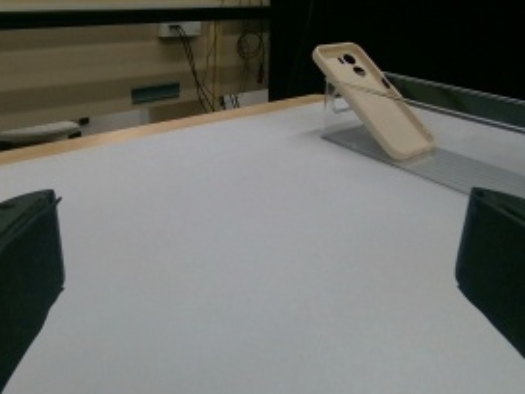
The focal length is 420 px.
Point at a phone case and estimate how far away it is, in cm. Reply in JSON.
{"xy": [404, 136], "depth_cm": 45.9}
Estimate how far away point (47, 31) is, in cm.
134.9
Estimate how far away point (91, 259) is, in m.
0.284
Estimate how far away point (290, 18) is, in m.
1.486
